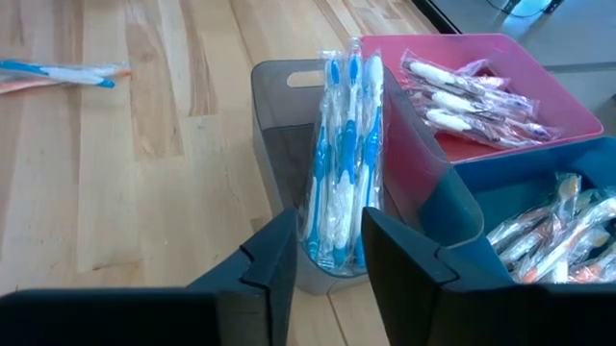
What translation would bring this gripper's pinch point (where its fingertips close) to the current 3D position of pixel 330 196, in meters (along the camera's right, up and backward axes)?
(0.008, -0.002, -0.143)

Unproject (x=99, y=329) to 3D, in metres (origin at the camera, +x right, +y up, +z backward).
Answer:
(-0.024, -0.018, -0.036)

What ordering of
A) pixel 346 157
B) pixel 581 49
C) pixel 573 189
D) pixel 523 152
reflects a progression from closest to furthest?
pixel 346 157, pixel 523 152, pixel 573 189, pixel 581 49

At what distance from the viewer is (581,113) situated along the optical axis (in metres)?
0.37

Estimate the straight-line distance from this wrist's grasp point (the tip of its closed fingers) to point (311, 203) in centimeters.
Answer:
14.5

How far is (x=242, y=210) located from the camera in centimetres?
28.1

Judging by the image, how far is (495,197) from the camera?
1.140 ft

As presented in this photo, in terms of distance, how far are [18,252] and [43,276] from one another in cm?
2.8

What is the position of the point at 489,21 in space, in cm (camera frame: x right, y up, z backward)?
(152.4, 124.8, -259.7)

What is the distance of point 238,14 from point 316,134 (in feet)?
0.88

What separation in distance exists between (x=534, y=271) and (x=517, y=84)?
28.3 centimetres

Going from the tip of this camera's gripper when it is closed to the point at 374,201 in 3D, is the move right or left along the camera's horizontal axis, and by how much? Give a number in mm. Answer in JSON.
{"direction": "right", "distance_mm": 44}

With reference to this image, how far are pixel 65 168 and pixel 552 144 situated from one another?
1.529ft

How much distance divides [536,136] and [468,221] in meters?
0.23

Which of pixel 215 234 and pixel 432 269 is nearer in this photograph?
pixel 432 269

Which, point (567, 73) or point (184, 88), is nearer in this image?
point (184, 88)

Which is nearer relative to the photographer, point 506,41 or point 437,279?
point 437,279

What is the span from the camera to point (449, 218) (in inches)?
10.27

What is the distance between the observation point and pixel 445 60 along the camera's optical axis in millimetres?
424

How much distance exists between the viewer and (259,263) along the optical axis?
0.07 meters

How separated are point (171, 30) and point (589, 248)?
527mm

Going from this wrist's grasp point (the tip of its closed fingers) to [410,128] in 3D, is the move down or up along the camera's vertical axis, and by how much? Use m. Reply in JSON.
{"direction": "up", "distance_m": 0.057}

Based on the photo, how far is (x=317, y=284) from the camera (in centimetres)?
22.7

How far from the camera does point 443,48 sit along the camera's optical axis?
413mm

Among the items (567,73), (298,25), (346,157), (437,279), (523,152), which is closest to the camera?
(437,279)

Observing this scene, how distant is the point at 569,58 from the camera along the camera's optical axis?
249.6 cm

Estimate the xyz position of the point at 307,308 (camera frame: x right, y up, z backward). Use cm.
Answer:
(0.0, -10.8, -24.4)
